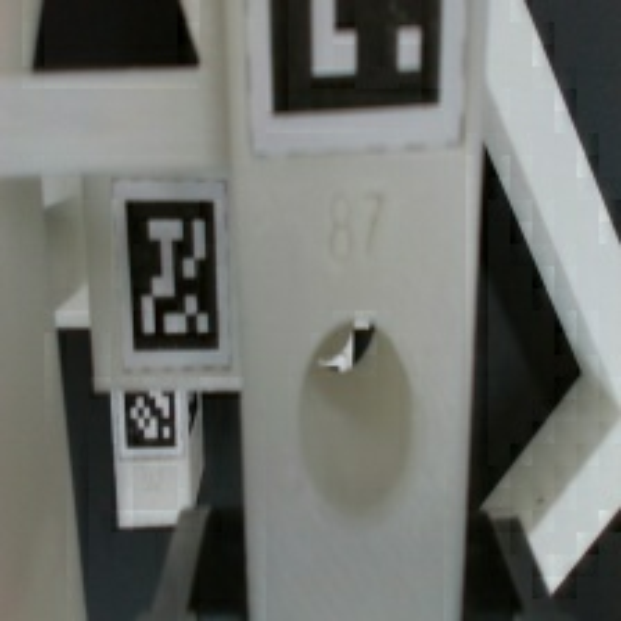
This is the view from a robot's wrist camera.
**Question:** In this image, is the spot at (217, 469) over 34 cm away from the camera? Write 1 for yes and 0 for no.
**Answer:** 0

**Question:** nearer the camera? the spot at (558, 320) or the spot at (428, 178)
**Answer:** spot at (428, 178)

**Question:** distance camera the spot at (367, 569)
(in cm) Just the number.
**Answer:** 6.0

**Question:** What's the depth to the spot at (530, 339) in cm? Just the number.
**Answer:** 21.0

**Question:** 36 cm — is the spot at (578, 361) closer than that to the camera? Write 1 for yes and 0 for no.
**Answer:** 1

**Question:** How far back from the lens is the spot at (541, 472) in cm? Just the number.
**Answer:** 20.6

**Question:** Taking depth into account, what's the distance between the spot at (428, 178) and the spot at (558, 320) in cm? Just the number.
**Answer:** 18.7

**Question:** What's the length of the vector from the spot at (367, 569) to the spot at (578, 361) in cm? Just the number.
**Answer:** 19.1

